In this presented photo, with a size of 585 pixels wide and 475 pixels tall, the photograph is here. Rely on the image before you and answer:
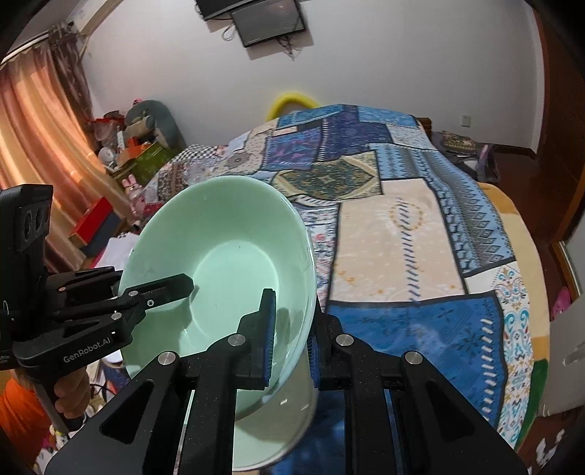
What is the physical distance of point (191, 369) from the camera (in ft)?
0.216

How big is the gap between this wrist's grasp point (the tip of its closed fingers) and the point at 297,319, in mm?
17

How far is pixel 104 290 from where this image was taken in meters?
0.135

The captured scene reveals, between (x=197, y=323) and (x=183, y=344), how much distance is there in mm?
20

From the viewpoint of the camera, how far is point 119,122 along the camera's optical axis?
1.318 meters

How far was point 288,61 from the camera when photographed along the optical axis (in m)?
1.074

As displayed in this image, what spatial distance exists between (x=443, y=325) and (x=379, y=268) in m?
0.111

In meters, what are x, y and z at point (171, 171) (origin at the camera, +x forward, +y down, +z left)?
(0.923, -0.332, 0.535)

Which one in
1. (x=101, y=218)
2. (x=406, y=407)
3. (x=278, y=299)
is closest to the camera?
(x=406, y=407)

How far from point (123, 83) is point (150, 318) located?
214.4 centimetres

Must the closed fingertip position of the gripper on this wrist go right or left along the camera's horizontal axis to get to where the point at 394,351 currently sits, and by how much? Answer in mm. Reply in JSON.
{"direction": "right", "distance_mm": 109}

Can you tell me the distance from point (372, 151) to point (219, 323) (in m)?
0.501

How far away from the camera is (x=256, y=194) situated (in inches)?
5.23

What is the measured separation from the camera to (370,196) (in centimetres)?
40.2

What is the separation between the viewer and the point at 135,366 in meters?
0.106

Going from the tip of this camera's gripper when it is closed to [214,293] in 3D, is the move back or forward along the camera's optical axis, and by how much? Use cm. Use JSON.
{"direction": "forward", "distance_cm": 2.7}

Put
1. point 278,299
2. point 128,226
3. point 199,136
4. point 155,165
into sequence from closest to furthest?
point 278,299, point 128,226, point 155,165, point 199,136

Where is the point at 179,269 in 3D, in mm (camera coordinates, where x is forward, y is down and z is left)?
(164, 21, 84)

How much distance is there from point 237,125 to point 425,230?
156.4cm

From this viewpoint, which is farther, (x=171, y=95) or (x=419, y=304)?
(x=171, y=95)

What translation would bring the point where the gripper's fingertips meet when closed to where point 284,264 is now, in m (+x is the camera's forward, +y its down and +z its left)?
(0.007, -0.023, 0.002)

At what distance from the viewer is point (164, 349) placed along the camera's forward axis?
0.132 m

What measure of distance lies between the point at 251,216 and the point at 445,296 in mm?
227

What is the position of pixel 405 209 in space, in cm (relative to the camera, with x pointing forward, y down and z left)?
(30.8, -5.0, -18.2)

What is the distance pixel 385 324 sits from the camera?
0.703ft

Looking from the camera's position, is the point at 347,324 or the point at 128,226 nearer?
the point at 347,324

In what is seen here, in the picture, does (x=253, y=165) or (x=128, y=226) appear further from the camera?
(x=128, y=226)
